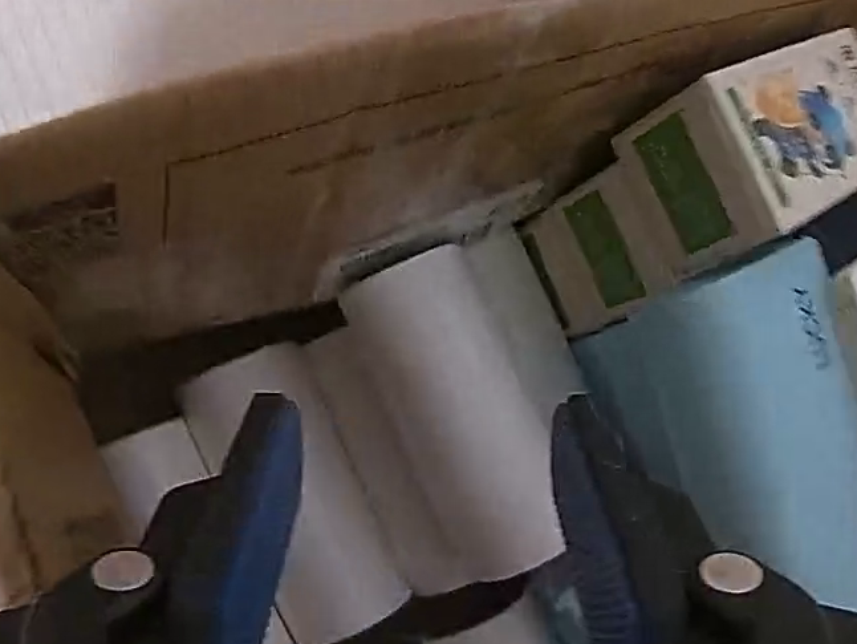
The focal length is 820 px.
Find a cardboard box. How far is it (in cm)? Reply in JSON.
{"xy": [775, 137], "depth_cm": 23.1}
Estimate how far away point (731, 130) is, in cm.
23.4
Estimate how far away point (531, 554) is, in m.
0.272
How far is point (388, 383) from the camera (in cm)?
28.5
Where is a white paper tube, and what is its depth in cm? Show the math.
Pixel: (472, 437)
Edges: (404, 446), (521, 387)
Span in the image = √((521 - 404)² + (446 - 387)²) = 131 px
True span ≈ 4.7 cm
Depth = focal length · true span / span in the image = 820 · 4.7 / 131 = 29.4 cm
